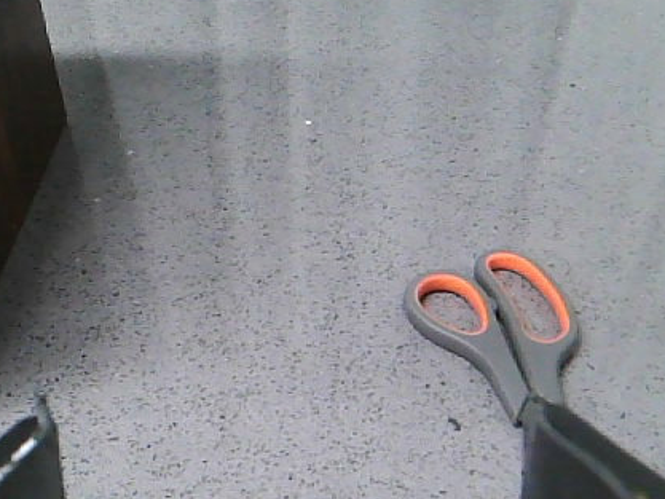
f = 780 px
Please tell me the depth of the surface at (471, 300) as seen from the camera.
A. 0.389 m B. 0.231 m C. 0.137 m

A.

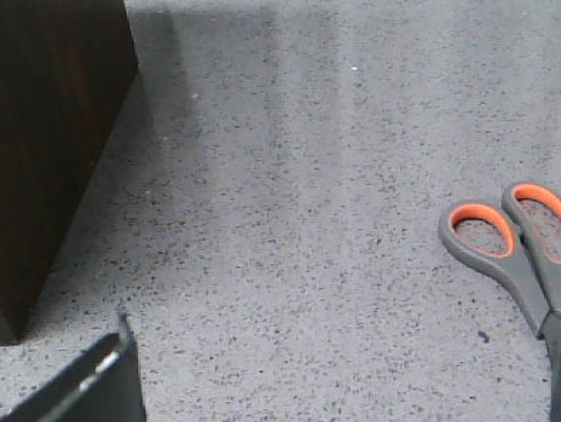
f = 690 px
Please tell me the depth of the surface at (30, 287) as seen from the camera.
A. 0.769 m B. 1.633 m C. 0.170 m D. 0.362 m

D.

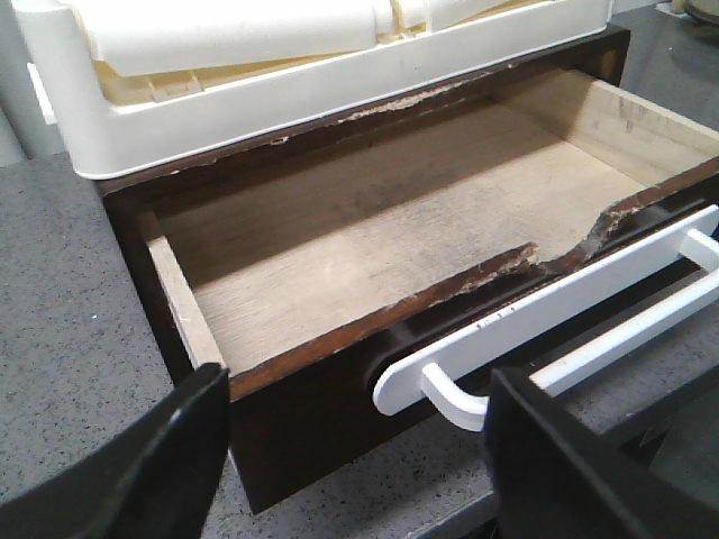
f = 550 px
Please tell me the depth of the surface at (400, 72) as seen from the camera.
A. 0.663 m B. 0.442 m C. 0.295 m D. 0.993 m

C.

